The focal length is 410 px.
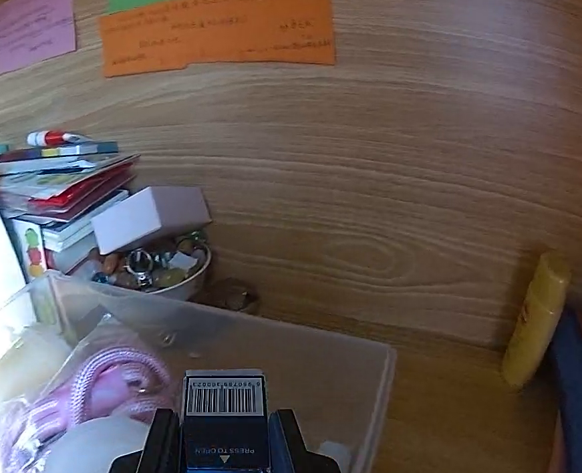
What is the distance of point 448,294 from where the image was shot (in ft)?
1.06

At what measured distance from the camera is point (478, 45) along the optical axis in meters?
0.24

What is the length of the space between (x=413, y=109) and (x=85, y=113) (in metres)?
0.30

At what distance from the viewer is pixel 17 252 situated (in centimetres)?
30.8

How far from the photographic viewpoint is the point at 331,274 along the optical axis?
1.152 ft

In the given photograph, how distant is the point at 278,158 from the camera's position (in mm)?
328

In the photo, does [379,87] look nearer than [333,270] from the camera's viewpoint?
Yes

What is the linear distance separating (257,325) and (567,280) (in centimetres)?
20.7

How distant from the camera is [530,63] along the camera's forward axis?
9.22 inches

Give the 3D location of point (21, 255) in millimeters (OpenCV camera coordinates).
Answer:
(-234, 7, 308)

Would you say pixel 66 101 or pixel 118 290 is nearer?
pixel 118 290

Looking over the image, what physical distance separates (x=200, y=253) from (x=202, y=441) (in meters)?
0.24

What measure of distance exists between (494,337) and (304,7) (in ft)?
0.98

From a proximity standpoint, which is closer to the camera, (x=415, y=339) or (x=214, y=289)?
(x=415, y=339)

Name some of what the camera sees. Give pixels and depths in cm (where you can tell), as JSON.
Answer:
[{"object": "bin", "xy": [367, 413]}, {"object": "small dark blue box", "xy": [225, 446], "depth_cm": 10.5}, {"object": "yellow tube", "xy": [538, 326], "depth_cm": 24.8}, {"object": "pink cord", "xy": [107, 386]}]

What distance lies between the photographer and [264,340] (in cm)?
23.3

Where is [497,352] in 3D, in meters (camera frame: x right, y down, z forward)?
(0.182, 0.089, 0.316)

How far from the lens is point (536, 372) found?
0.29m
